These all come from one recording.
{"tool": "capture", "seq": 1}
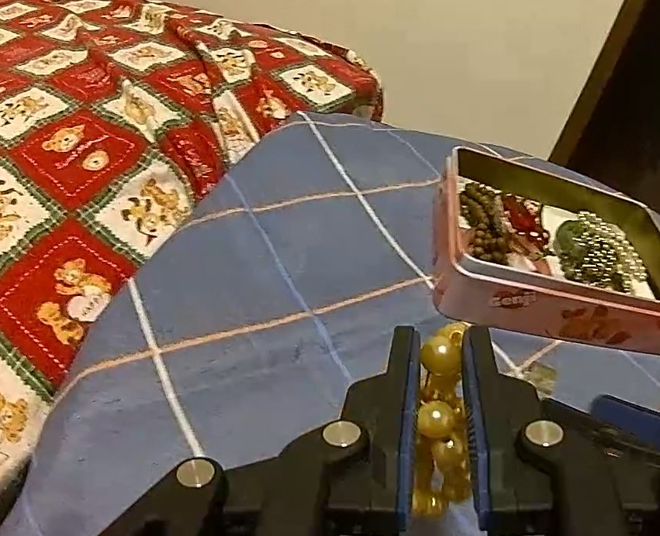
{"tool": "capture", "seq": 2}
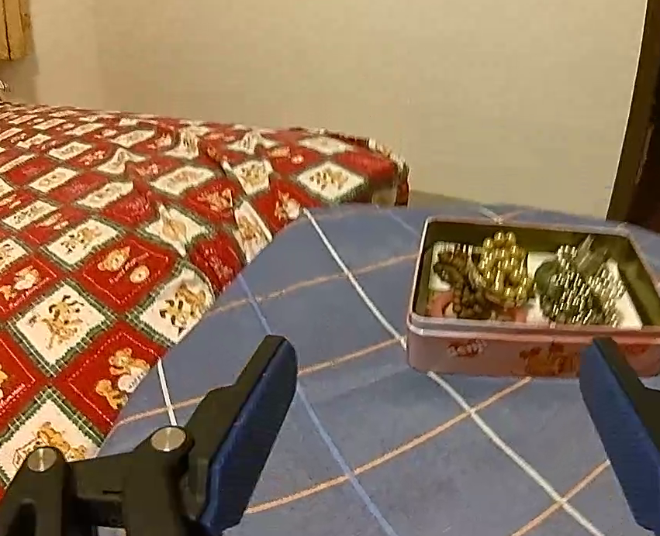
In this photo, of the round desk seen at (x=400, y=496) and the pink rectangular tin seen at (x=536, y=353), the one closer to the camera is the round desk.
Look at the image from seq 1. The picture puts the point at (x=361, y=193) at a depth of thirty-seven centimetres.
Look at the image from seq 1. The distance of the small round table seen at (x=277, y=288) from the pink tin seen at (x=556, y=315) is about eighteen centimetres.
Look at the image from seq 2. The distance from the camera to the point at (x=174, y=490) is seven centimetres.
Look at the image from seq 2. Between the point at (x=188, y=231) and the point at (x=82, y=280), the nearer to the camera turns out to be the point at (x=82, y=280).
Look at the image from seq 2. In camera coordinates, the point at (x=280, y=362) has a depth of eleven centimetres.
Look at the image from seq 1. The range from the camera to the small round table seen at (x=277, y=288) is twenty-eight centimetres.
